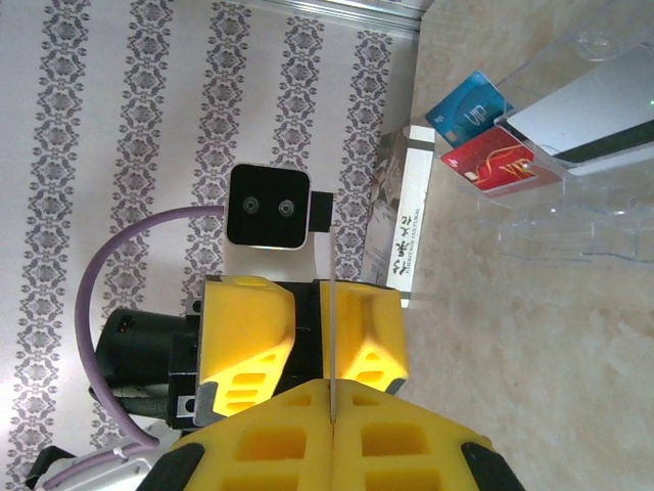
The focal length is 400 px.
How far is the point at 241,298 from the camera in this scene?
0.425 ft

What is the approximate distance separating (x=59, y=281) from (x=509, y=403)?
0.723 meters

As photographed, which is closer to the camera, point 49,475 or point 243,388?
point 243,388

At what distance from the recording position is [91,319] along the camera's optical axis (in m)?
0.714

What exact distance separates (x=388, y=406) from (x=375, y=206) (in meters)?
0.657

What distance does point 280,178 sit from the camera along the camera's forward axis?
0.676 feet

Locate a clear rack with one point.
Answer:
(572, 206)

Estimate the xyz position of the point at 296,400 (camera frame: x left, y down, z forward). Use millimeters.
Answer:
(6, 30, 80)

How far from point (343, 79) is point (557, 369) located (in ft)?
2.054

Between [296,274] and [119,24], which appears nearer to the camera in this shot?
[296,274]

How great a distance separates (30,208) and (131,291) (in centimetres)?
21.7

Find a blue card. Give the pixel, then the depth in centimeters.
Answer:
(467, 107), 27.5 centimeters

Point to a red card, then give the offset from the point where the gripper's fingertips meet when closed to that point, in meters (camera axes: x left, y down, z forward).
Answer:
(498, 164), offset (-0.119, -0.095, 0.186)

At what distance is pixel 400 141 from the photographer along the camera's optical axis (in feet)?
2.028

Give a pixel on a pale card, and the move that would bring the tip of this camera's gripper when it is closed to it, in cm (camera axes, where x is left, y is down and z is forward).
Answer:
(588, 107), offset (-12.3, -10.2, 9.5)

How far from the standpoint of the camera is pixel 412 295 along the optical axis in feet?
1.992

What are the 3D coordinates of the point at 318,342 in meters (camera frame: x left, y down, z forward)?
(0.004, 0.044, 0.190)

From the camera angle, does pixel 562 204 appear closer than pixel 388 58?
Yes

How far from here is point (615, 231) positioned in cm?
26.1

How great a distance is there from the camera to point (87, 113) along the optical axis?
0.687m

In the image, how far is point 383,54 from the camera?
759 mm
